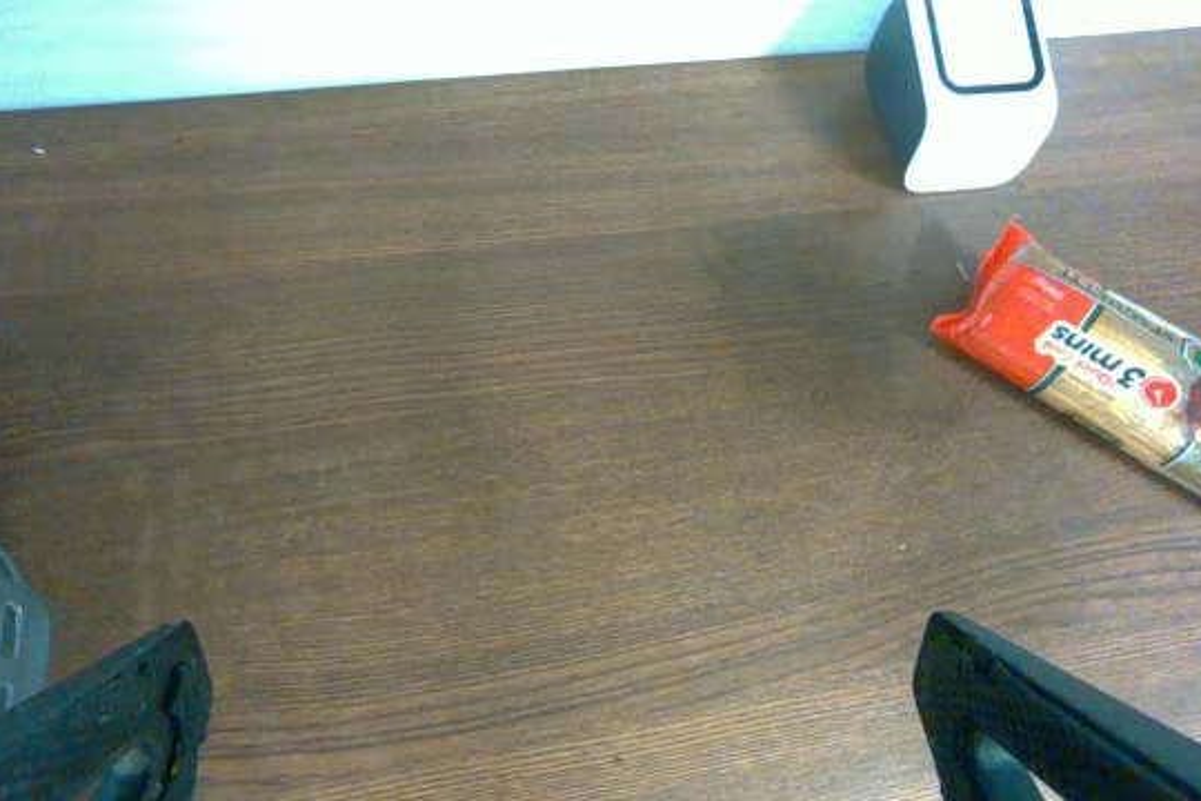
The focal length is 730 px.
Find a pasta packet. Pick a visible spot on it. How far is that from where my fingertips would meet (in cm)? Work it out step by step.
Where the fingertips would meet: at (561, 658), depth ~ 9.5 cm
Pasta packet: at (1050, 330), depth ~ 40.9 cm
Forward = object depth - fingertip depth = 40.9 - 9.5 = 31.4 cm
Right of the fingertips ~ 27.7 cm
Down from the fingertips ~ -7.5 cm
Total distance = sqrt(forward**2 + right**2 + down**2) = sqrt(31.4**2 + 27.7**2 + (-7.5)**2) = 42.5 cm
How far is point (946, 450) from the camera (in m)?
0.409
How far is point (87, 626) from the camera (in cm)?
33.9
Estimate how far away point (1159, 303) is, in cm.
46.4
